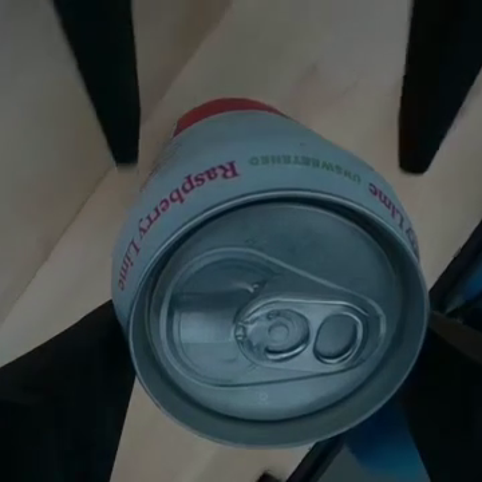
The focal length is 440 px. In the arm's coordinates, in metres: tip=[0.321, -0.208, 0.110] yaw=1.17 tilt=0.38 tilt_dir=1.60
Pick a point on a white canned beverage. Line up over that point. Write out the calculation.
White canned beverage: pixel (271, 292)
Where the gripper would land: (268, 320)
Offset right in the picture ≈ -0.011 m
Offset up in the picture ≈ 0.016 m
Picture right, in the arm's axes = (cos(yaw), sin(yaw)) = (cos(1.17), sin(1.17)) = (0.390, 0.921)
Picture up, in the arm's axes = (-sin(yaw), cos(yaw)) = (-0.921, 0.390)
Move = offset right × picture right + offset up × picture up = -0.011 × (0.390, 0.921) + 0.016 × (-0.921, 0.390) = (-0.019, -0.004) m
New position = tip + move = (0.321, -0.208) + (-0.019, -0.004) = (0.302, -0.212) m
Distance to move = √((-0.019)² + (-0.004)²) = 0.019 m
Lined up to begin with (within 0.02 m)? 0.019 < 0.02, so yes
